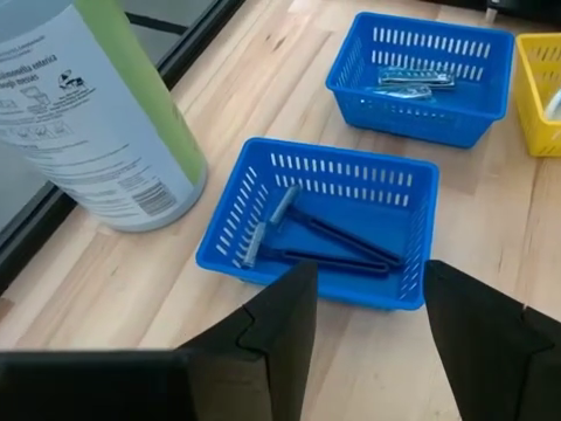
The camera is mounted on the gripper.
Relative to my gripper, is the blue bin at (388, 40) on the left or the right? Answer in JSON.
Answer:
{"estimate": "right"}
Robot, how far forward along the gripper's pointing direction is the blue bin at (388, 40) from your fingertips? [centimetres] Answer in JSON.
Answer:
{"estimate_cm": 32.7}
